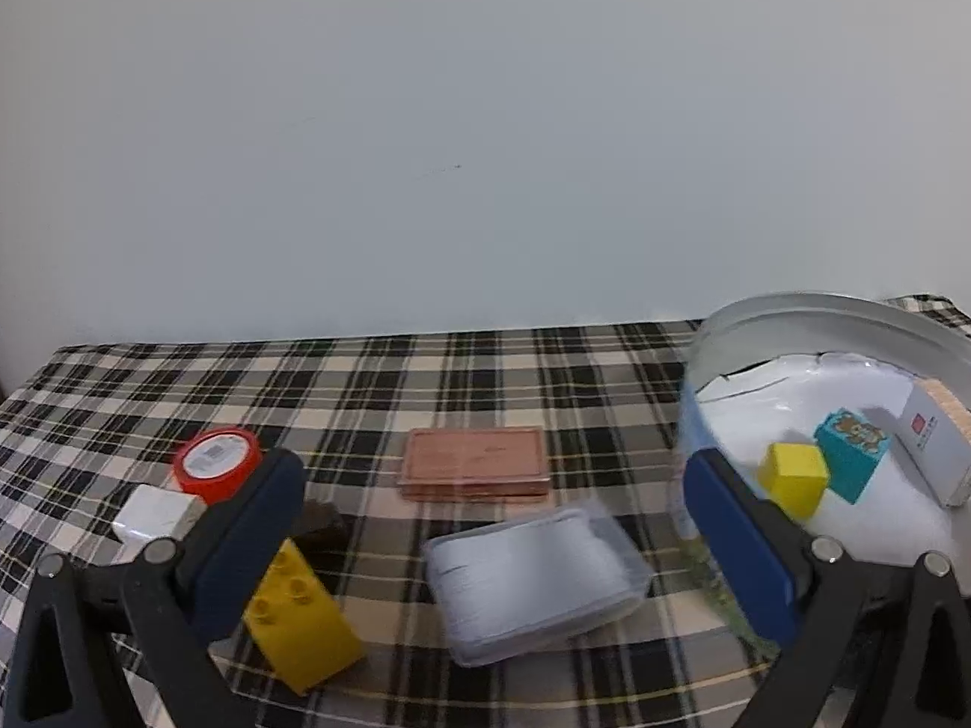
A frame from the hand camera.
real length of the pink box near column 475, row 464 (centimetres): 7
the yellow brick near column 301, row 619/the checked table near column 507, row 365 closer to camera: yellow brick
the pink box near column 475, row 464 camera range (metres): 0.22
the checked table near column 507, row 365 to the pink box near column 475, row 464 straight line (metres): 0.12
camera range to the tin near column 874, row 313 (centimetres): 27
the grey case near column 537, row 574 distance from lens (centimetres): 16
